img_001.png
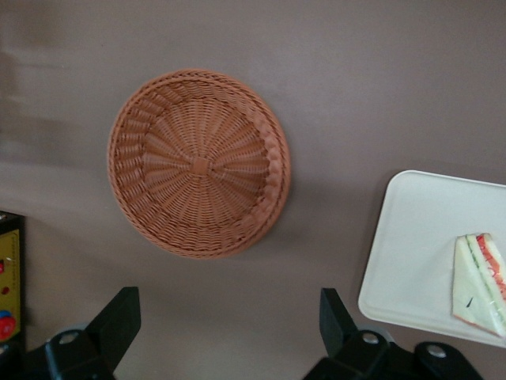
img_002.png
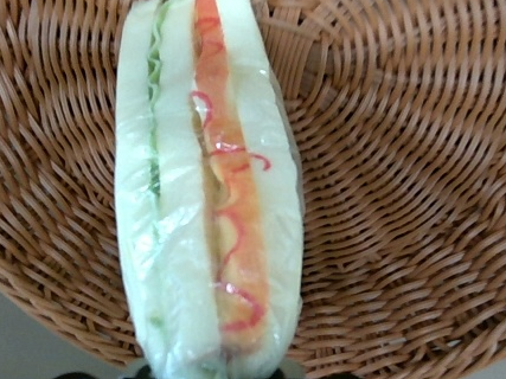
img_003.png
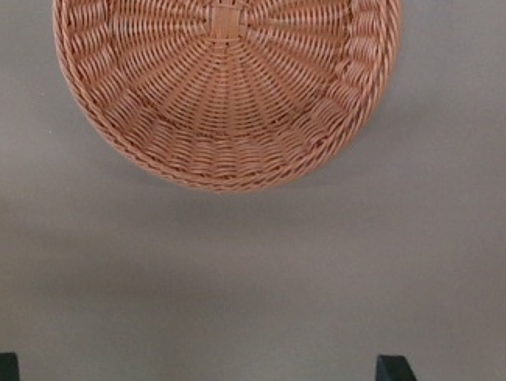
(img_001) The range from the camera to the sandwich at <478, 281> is 452 mm.
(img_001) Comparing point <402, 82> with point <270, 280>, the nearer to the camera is point <402, 82>.
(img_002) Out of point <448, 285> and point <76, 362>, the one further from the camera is point <76, 362>.
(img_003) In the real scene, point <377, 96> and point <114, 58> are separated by 240 mm, point to point.
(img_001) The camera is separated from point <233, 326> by 584 mm.
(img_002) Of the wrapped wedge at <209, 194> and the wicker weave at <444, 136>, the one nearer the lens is the wrapped wedge.
